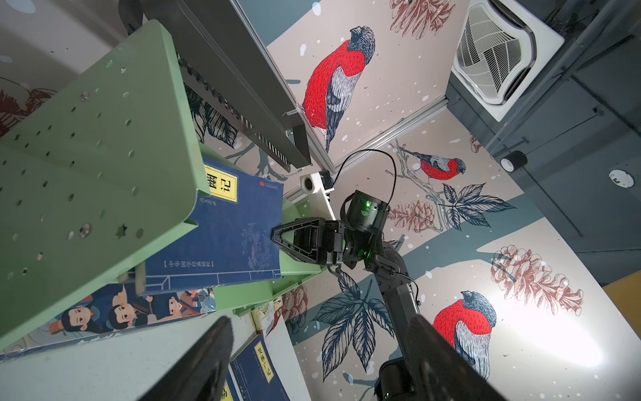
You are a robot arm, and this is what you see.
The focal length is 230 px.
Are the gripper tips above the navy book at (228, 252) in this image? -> No.
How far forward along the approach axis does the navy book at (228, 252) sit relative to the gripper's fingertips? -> About 13 cm along the axis.
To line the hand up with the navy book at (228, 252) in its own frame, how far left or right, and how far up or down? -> Move the gripper 10 cm left and 7 cm down.
